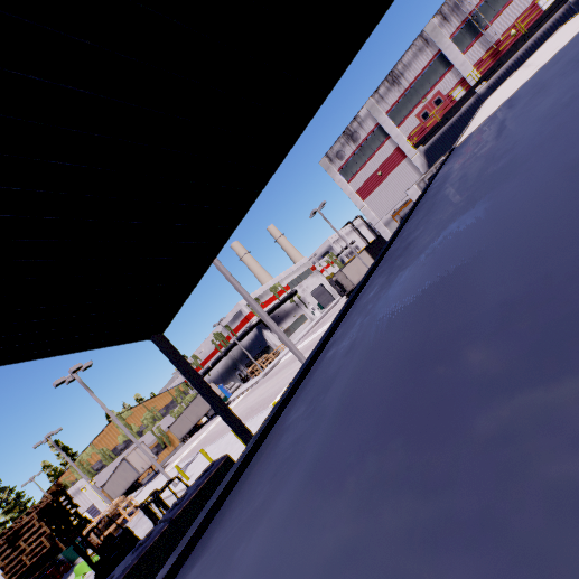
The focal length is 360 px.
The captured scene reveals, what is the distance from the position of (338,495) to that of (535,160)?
1239mm

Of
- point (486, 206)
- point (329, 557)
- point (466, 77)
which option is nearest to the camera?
point (329, 557)

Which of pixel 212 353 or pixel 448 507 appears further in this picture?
pixel 212 353

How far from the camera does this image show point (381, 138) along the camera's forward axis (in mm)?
39081

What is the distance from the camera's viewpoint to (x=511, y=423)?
1.25 ft

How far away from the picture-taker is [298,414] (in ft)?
3.39

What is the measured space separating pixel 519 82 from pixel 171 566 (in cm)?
712

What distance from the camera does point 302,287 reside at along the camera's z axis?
71182 mm

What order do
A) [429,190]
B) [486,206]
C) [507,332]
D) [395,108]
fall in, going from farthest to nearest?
[395,108] → [429,190] → [486,206] → [507,332]

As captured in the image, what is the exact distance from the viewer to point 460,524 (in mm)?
331

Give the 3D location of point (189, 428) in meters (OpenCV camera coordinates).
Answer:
(-15.45, 21.91, 56.04)

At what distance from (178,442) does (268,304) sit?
27488 millimetres

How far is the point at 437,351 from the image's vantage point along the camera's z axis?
660 millimetres

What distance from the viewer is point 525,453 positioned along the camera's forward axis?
0.34 meters

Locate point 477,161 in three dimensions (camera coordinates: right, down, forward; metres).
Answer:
(1.19, -0.80, 2.24)

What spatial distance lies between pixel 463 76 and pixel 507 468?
41099 mm

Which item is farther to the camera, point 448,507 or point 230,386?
point 230,386

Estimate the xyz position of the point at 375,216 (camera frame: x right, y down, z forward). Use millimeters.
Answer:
(10343, -8500, 42512)

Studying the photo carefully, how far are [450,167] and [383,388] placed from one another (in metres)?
3.23

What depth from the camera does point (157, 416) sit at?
6023 centimetres

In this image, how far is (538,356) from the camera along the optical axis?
0.43m

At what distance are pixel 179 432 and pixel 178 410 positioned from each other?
4546 millimetres

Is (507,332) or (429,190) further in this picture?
(429,190)
